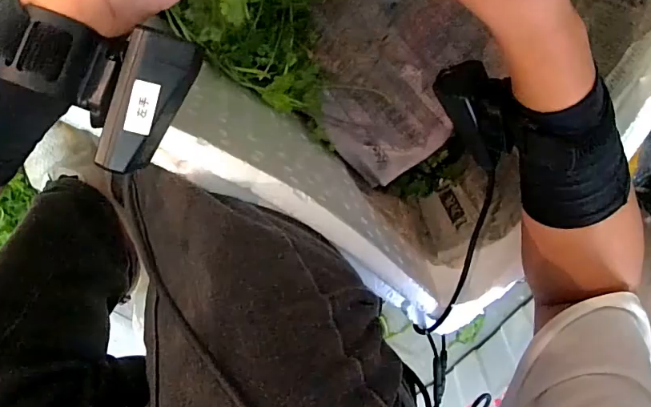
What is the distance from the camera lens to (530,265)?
33.3 cm

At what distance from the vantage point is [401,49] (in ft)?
1.29

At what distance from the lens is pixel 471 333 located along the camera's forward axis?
866 mm

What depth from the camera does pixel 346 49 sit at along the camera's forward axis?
0.41 m

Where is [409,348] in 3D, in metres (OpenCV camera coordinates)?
(0.172, 0.274, 0.912)

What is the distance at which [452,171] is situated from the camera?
0.48 m

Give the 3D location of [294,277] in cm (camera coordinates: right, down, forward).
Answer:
(-1.4, 3.6, 24.0)

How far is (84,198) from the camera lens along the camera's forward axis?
19.06 inches

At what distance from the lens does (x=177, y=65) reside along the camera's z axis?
202mm

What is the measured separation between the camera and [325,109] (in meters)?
0.44

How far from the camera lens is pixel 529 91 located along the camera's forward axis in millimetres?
251

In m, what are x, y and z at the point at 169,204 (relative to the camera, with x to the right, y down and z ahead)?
(-0.093, 0.001, 0.283)
